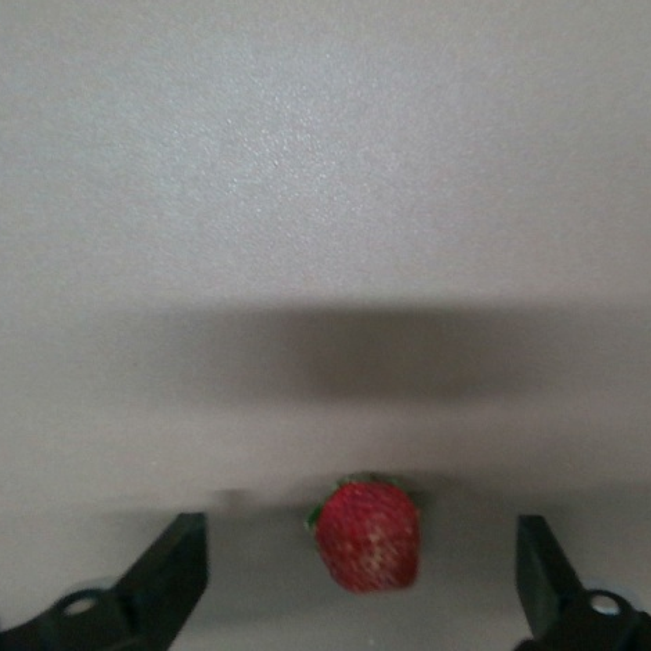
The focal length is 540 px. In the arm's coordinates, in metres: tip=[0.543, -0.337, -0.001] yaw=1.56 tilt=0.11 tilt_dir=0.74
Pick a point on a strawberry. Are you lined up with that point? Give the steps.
Strawberry: pixel (366, 536)
Going straight down, the gripper lands at: (362, 527)
Gap right in the image ≈ 0.001 m
Gap up in the image ≈ 0.004 m
Image right, in the arm's axes = (cos(yaw), sin(yaw)) = (cos(1.56), sin(1.56)) = (0.011, 1.000)
Image up, in the arm's axes = (-sin(yaw), cos(yaw)) = (-1.000, 0.011)
Move = gap right × image right + gap up × image up = 0.001 × (0.011, 1.000) + 0.004 × (-1.000, 0.011) = (-0.004, 0.001) m
Goal = tip + move = (0.543, -0.337) + (-0.004, 0.001) = (0.539, -0.336) m
Distance to move = √((-0.004)² + 0.001²) = 0.004 m
Lined up (within 0.02 m)? 0.004 < 0.02, so yes
